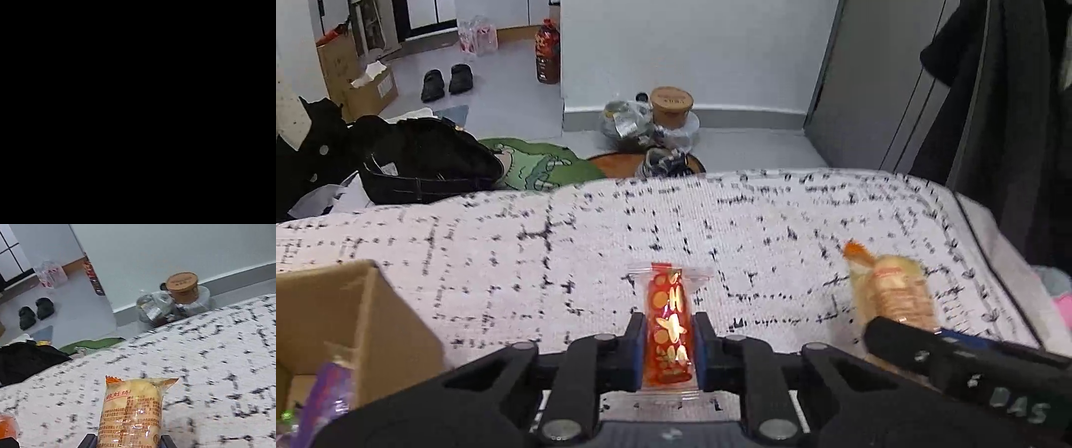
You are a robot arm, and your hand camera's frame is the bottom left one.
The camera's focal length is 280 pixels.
At what distance from the camera does the pale yellow wrapped cake at (130, 437) appear?
=> about 12.3 centimetres
Which of pixel (28, 300) or pixel (180, 293) is the shorter distance from the camera?
=> pixel (180, 293)
Estimate depth: pixel (258, 381).
=> about 21.8 centimetres
Between pixel (141, 273) and pixel (40, 288), which is nearer the lens?
=> pixel (141, 273)
